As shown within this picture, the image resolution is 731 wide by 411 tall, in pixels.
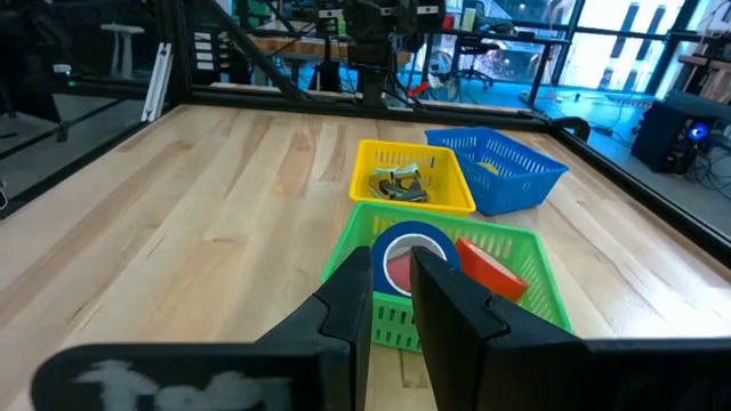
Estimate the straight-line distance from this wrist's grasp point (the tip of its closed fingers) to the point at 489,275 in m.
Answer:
0.18

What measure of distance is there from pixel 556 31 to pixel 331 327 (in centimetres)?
479.2

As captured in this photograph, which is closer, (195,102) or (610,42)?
(195,102)

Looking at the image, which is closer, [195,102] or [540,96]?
[195,102]

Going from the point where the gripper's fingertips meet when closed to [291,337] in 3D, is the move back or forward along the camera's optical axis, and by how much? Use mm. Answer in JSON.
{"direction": "back", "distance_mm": 49}

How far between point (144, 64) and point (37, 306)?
23.90 inches

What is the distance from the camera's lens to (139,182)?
1.417ft

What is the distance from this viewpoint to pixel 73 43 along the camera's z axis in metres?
0.68

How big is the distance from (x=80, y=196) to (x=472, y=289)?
450mm

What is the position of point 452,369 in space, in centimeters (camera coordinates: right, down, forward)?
(1.9, 3.5, 7.9)

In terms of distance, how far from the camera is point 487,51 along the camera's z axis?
3.97 m

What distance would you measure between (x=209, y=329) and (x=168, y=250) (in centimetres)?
10.5

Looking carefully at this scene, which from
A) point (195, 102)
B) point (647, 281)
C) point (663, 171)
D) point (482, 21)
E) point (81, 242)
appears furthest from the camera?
point (482, 21)

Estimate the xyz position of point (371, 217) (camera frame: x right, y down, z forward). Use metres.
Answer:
(0.007, 0.012, 0.323)

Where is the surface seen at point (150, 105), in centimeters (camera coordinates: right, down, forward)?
(-35.7, -16.3, 61.6)

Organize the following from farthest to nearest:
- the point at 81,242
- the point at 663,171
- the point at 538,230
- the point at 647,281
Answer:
the point at 663,171 > the point at 538,230 > the point at 647,281 > the point at 81,242

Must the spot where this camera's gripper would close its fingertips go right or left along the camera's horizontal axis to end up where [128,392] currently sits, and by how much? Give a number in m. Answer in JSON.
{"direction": "left", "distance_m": 0.034}

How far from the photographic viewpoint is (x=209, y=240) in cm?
34.7

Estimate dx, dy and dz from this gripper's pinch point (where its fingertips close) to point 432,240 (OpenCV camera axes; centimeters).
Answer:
(3.5, 0.6, 14.0)

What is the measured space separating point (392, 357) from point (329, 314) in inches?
8.08

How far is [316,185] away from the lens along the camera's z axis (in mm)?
465

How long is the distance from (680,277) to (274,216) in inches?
16.24

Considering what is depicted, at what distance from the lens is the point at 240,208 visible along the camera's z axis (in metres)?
0.40

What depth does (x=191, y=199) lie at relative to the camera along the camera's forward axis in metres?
0.41

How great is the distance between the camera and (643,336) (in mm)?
292

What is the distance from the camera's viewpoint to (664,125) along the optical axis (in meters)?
2.94

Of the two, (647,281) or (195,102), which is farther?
(195,102)
